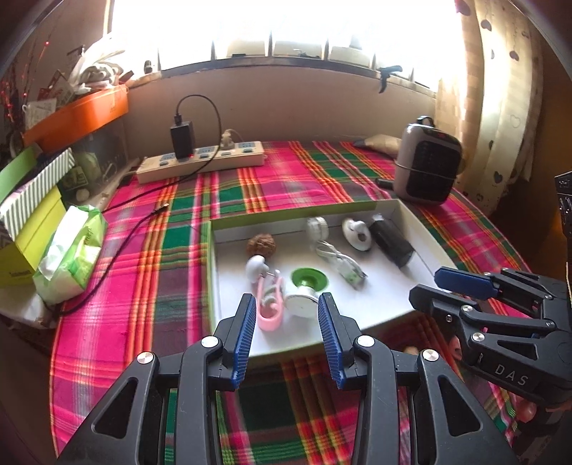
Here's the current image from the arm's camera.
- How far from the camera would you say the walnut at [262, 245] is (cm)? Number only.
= 21.1
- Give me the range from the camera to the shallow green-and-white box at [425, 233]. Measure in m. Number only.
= 0.224
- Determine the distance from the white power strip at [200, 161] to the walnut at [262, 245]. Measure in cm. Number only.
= 25.0
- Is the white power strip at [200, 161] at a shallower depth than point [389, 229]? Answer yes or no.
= No.
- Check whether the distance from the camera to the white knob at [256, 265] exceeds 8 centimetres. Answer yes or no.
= Yes.
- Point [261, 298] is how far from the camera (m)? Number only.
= 0.180
